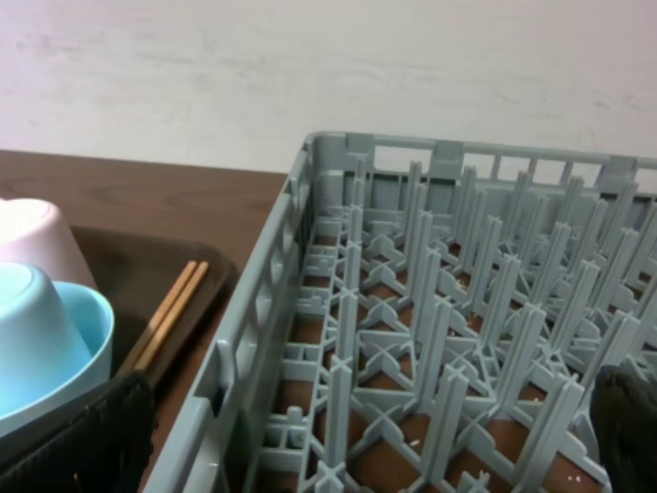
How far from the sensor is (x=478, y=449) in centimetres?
25.6

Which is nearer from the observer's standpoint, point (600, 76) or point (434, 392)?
point (434, 392)

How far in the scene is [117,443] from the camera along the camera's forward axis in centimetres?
8.9

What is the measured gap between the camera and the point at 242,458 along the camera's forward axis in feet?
0.743

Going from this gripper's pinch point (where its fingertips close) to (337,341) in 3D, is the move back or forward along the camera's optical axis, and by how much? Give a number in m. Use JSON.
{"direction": "forward", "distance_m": 0.167}

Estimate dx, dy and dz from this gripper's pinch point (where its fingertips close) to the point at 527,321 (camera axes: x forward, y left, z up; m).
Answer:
(0.146, -0.105, -0.008)

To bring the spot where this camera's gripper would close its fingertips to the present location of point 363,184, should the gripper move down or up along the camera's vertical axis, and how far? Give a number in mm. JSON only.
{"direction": "up", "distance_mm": 99}

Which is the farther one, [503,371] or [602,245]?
[602,245]

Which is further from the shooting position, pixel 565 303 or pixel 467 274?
pixel 467 274

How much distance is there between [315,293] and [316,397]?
0.104 m

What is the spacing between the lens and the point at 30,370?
0.246 m

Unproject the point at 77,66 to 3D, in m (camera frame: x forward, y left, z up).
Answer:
(0.578, 0.313, 0.226)

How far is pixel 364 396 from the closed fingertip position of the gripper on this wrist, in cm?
19.6

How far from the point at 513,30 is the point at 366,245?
11.89 inches

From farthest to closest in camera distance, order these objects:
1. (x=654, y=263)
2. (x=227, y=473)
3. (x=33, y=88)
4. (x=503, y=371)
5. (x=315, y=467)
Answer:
(x=33, y=88) → (x=654, y=263) → (x=503, y=371) → (x=315, y=467) → (x=227, y=473)

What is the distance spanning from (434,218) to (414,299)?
150 millimetres

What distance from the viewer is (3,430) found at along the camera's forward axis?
226 mm

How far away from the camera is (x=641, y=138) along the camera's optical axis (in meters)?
0.523

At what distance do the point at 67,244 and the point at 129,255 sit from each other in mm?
100

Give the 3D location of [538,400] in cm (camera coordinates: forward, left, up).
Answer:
(28.7, -14.1, -10.3)

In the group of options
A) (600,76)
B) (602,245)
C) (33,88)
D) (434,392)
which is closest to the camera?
(434,392)

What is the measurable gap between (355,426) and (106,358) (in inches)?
6.05

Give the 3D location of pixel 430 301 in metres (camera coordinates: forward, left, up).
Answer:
(0.292, -0.068, -0.037)

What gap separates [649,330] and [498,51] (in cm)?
34.7

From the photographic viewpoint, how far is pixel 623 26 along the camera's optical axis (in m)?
0.466

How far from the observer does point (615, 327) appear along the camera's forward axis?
0.912ft

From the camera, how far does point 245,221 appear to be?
1.654 ft
